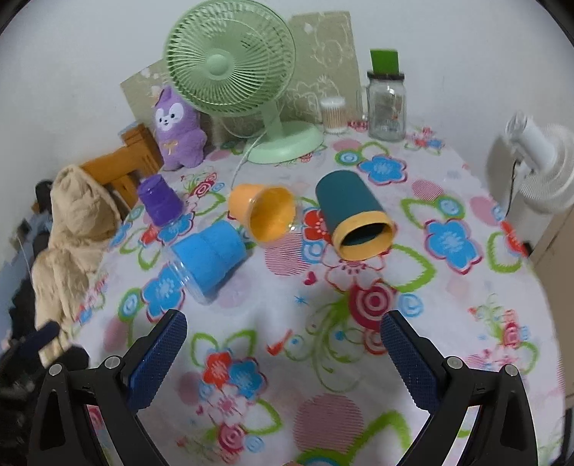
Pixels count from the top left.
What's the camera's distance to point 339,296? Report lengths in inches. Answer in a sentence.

The camera is separated from point 339,296 by 8.9 inches.

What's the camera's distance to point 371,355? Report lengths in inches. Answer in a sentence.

The camera is separated from point 371,355 by 7.0 inches.

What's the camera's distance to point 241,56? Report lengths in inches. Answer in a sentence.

The camera is separated from point 241,56 by 10.2 inches.

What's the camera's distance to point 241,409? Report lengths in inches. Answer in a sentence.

The camera is separated from point 241,409 by 6.5 inches.

